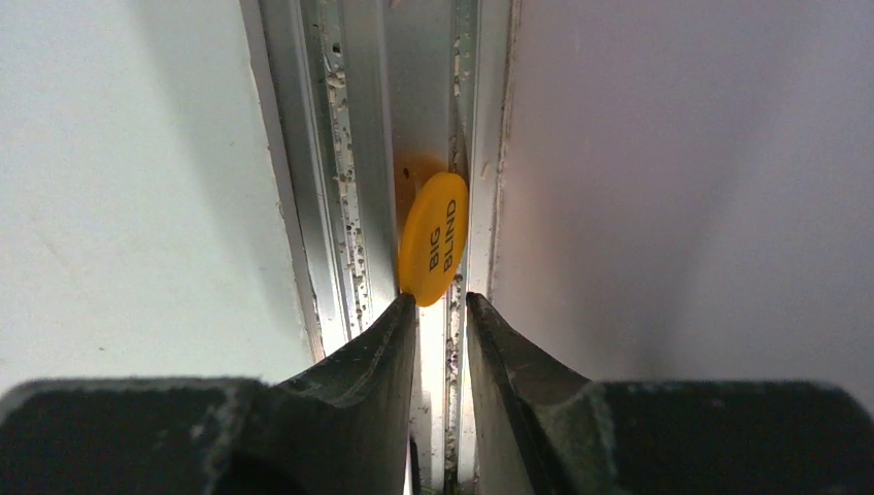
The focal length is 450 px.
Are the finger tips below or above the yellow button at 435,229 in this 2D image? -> below
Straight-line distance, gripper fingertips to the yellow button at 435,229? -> 2.4 cm
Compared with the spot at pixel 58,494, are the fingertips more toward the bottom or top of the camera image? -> top
